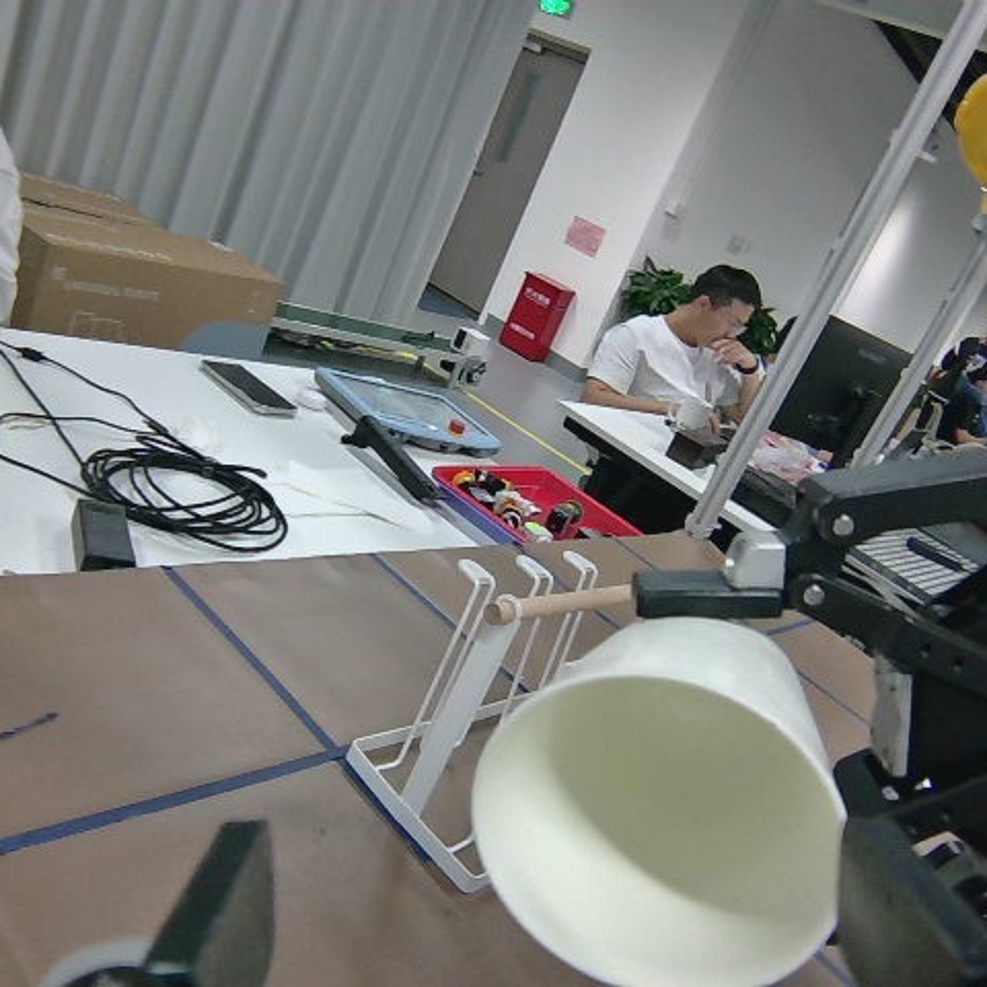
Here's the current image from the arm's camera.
* **gripper lateral delta to the cup at x=659, y=807:** 0.031 m right
* **depth at the cup at x=659, y=807:** 0.252 m
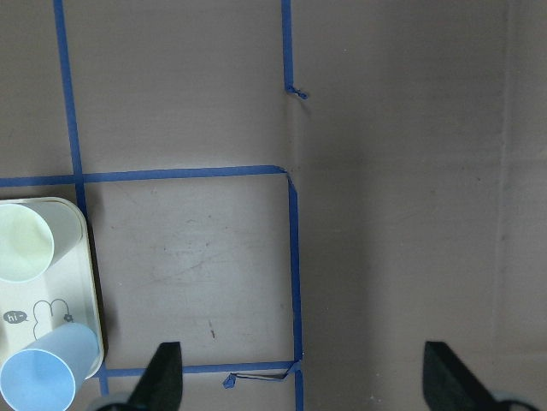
* **gripper lateral delta to the cup at x=43, y=377:** 0.275 m left
* **depth at the cup at x=43, y=377:** 0.442 m
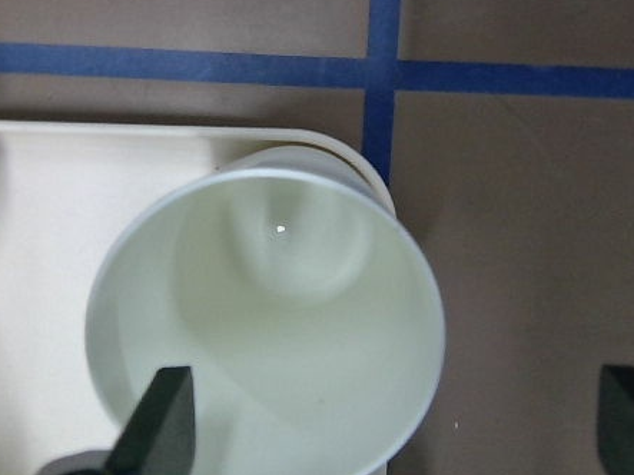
* **gripper lateral delta to the cup at x=269, y=275:** 0.041 m left
* **depth at the cup at x=269, y=275:** 0.225 m
